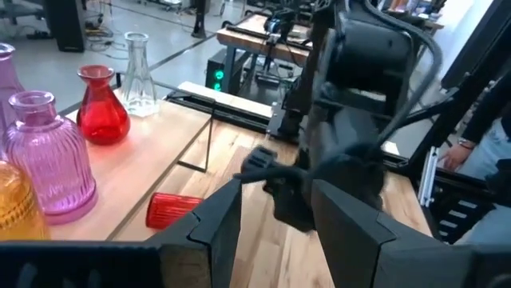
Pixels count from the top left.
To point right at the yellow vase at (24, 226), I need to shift 0.182 m left and 0.065 m down.
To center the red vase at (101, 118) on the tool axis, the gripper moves 0.227 m left and 0.030 m down.
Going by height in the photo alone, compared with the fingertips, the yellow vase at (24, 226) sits lower.
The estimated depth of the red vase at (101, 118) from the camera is 0.356 m.
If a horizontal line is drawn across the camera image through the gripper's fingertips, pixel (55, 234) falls below it.
